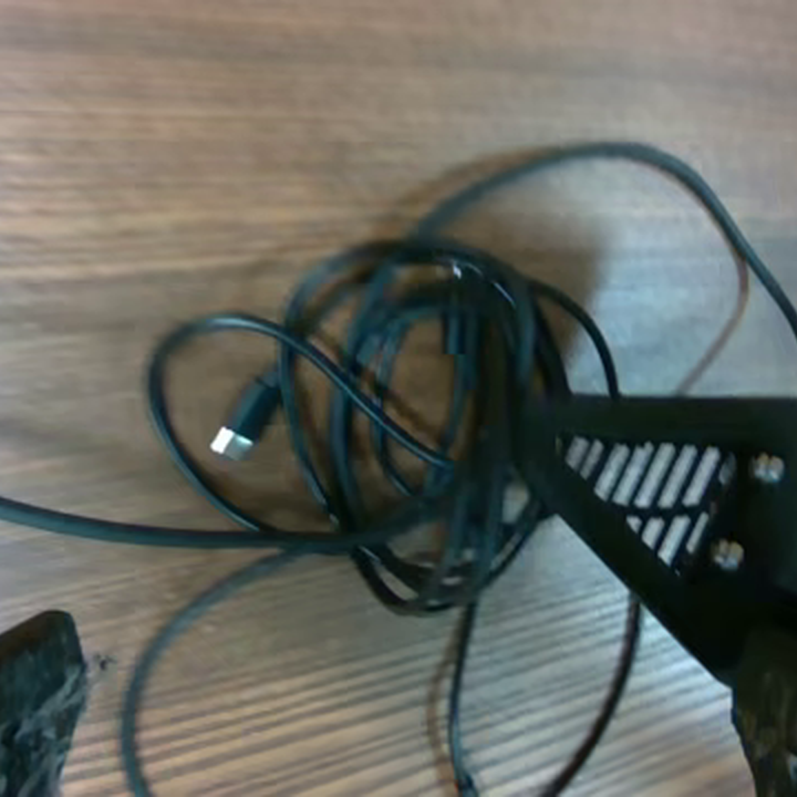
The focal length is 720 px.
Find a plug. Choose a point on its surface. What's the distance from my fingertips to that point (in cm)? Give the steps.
Where the fingertips would meet: at (412, 655), depth ≈ 9.5 cm
Plug: at (257, 401), depth ≈ 20.0 cm
Ahead = object depth − fingertip depth = 20.0 − 9.5 = 10.5 cm
Right of the fingertips ≈ -4.4 cm
Down from the fingertips ≈ -3.3 cm
Total distance = √(ahead² + right² + down²) = √(10.5² + (-4.4)² + (-3.3)²) = 11.9 cm
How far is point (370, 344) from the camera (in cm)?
21.1
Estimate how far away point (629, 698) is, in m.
0.282
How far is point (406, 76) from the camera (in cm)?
20.2
